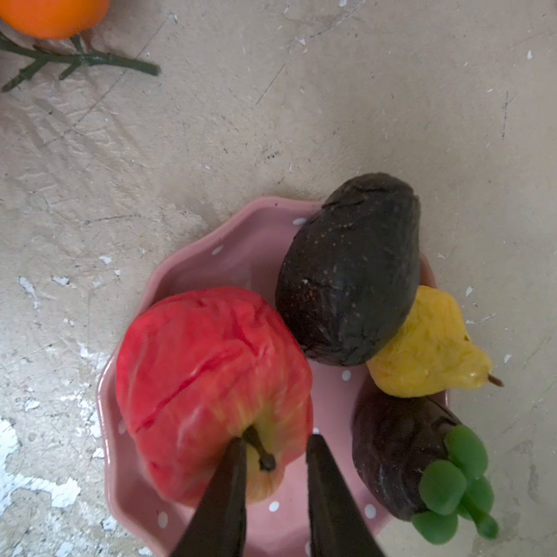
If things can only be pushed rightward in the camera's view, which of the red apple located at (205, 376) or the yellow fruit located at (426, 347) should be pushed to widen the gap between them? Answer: the yellow fruit
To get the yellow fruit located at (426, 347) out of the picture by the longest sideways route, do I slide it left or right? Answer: left
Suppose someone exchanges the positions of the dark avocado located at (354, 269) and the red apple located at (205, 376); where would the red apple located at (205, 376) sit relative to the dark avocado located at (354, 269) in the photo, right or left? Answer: right
